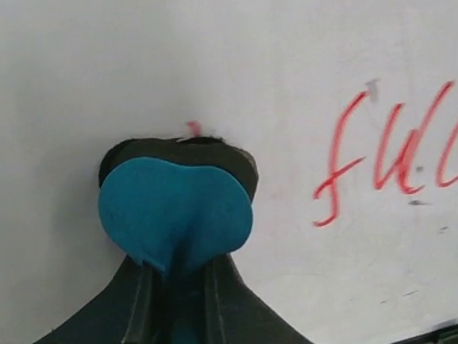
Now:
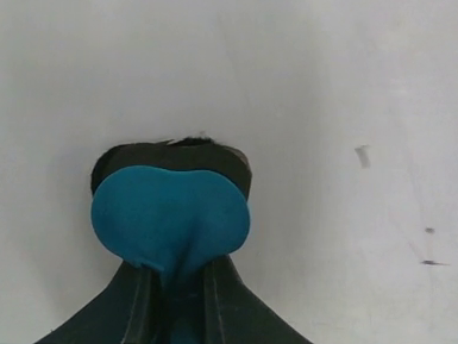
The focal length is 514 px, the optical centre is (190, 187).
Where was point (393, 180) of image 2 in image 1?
[395, 116]
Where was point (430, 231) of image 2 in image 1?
[419, 170]
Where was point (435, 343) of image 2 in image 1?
[409, 288]
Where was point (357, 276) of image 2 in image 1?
[350, 220]
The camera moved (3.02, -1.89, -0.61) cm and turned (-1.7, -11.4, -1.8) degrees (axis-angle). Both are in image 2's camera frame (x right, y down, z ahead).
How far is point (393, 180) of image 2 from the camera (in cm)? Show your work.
Match in image 1: (395, 116)
Lens distortion: small
Corrected for the turn = (395, 116) rotated by (1.7, 11.4, 1.8) degrees = (530, 101)
Disparity in x = 530 − 393 = 137 px
Pixels from centre = 530 − 190 = 340 px
Depth = (focal length × move right − pixels from centre × move ahead) / disparity = (514 × 3.02 − 340 × (-0.61)) / 137 = (1552.28 − (-207.4)) / 137 = 1759.68 / 137 = 12.8 cm
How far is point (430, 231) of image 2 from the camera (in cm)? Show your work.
Match in image 1: (419, 170)
Lens distortion: small
Corrected for the turn = (419, 170) rotated by (1.7, 11.4, 1.8) degrees = (557, 162)
Disparity in x = 557 − 430 = 127 px
Pixels from centre = 557 − 190 = 367 px
Depth = (focal length × move right − pixels from centre × move ahead) / disparity = (514 × 3.02 − 367 × (-0.61)) / 127 = (1552.28 − (-223.87)) / 127 = 1776.15 / 127 = 14.0 cm
